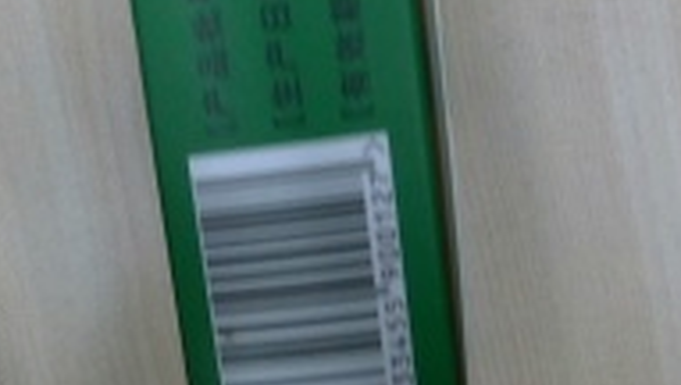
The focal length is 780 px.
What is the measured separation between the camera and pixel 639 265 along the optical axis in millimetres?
228

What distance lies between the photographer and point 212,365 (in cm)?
7.8

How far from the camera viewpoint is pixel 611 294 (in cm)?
22.9

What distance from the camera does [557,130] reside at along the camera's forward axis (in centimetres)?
22.0

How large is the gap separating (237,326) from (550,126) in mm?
161

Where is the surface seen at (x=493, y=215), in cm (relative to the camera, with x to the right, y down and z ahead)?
(4.2, 0.6, 22.2)

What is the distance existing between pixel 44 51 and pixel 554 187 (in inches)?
5.74

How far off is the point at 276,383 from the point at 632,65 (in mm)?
174

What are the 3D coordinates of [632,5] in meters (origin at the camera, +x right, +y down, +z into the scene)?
(0.079, -0.051, 0.216)

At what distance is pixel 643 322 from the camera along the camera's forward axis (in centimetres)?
23.1

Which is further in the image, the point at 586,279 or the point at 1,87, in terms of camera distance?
the point at 586,279

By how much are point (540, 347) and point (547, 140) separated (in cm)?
5.9

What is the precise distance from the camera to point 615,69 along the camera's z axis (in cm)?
21.9

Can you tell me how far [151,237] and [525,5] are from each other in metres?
0.121

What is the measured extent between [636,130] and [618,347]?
63mm

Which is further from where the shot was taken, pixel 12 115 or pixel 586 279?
pixel 586 279

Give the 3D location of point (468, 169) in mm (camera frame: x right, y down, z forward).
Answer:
(35, -7, 220)

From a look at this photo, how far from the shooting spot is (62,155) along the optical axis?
0.208 meters

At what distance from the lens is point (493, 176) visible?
22.0cm

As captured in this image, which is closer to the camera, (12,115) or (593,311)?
(12,115)

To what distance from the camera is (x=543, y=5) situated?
0.214 metres
